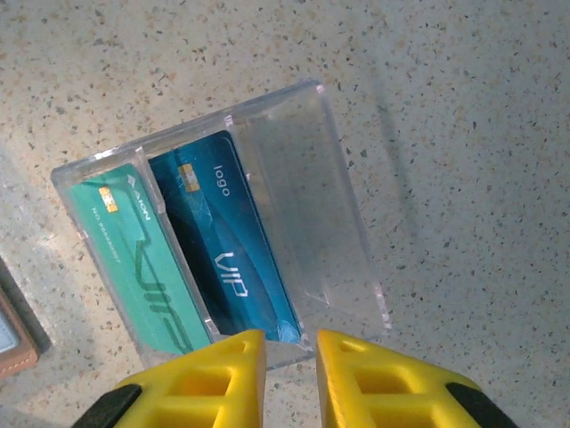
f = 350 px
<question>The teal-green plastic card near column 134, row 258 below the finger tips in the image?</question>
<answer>no</answer>
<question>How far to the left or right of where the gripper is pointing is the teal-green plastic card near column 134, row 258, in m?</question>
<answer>left 0.067m</answer>
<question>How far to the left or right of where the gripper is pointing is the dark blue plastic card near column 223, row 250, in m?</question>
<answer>left 0.027m</answer>
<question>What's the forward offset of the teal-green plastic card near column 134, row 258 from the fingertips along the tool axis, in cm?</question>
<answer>about 5.8cm</answer>
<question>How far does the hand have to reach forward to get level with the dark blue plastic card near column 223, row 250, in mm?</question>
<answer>about 54mm</answer>
